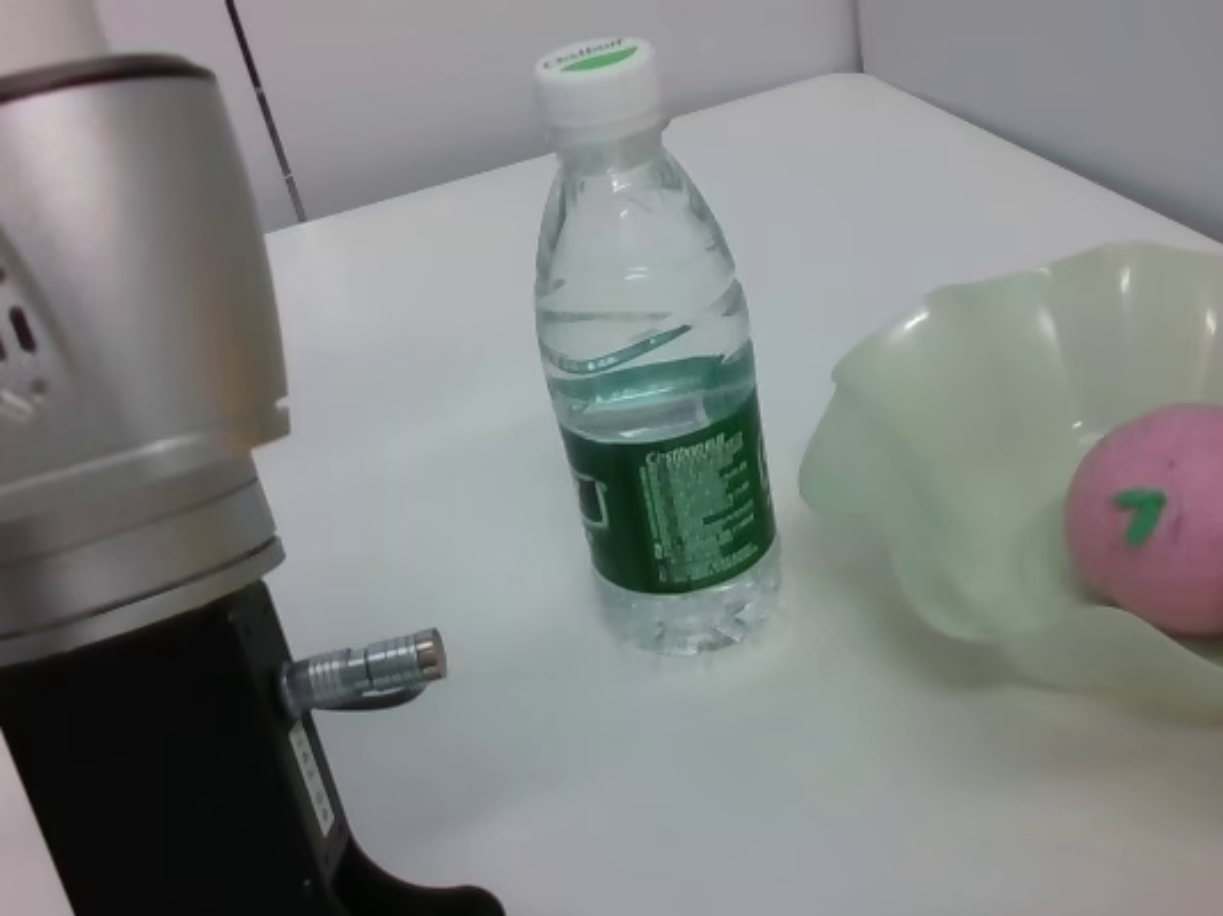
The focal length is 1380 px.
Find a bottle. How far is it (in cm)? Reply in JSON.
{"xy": [656, 369], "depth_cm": 37.2}
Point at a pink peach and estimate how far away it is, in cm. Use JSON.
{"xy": [1194, 516], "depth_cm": 37.1}
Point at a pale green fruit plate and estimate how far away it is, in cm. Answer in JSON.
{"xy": [930, 369], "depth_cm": 46.3}
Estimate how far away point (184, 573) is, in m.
0.231
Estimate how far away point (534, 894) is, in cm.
36.4
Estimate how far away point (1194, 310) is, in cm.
47.5
